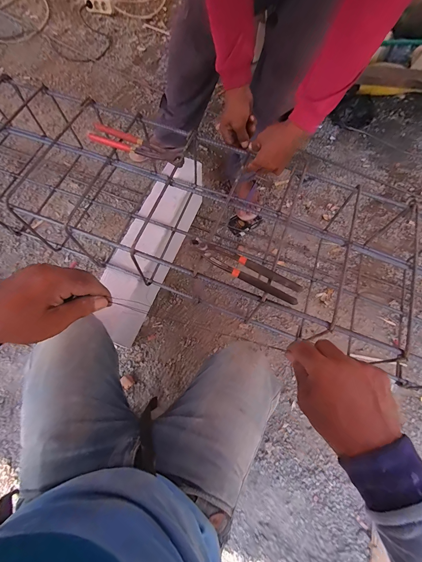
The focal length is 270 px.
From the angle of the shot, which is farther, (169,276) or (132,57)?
(132,57)

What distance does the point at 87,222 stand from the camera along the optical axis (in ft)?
3.22

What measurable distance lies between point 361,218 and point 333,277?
27.0 cm

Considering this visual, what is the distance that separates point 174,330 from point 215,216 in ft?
1.44

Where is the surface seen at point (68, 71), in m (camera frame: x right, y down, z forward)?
(-0.670, -0.983, 1.280)

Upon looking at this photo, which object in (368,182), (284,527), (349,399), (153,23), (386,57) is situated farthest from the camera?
(153,23)

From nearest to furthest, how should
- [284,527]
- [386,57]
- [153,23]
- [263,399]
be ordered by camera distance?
[263,399], [284,527], [386,57], [153,23]

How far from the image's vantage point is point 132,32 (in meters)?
1.39

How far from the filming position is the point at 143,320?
847 mm

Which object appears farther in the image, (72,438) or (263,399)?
(263,399)

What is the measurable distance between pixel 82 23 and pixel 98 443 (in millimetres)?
1933

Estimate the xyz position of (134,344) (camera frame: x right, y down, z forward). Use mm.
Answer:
(-233, 195, 837)

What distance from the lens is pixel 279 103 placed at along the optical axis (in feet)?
2.20

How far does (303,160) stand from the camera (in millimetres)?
1071

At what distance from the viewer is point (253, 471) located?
28.48 inches

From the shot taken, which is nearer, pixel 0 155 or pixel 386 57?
pixel 0 155

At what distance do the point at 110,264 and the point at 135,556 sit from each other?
59.7 cm

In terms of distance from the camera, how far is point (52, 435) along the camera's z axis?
45.2 cm

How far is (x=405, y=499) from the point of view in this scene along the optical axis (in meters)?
0.21

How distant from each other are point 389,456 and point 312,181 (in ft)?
3.30

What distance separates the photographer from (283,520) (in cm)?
69.4

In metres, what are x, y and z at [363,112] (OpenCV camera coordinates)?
(0.622, -0.689, 1.116)

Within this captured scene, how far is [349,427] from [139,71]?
1583 mm
